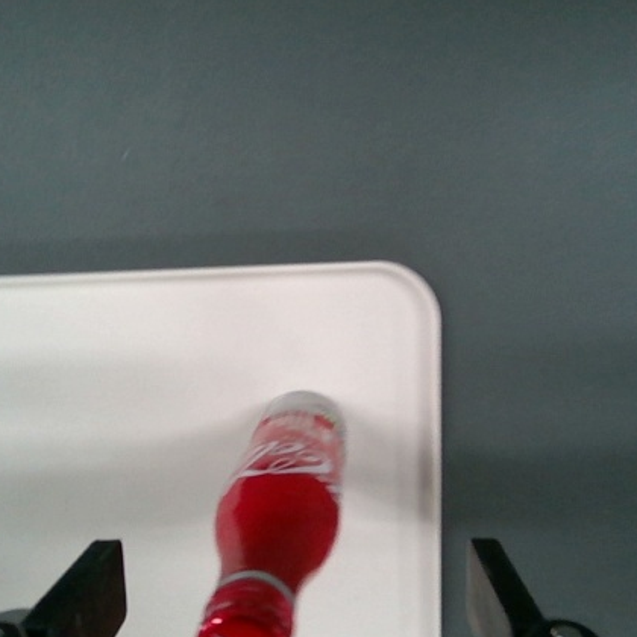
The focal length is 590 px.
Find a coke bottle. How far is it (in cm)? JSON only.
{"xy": [273, 561], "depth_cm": 17.4}
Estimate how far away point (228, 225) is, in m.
0.313
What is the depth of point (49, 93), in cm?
30.1
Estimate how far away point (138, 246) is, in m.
0.316
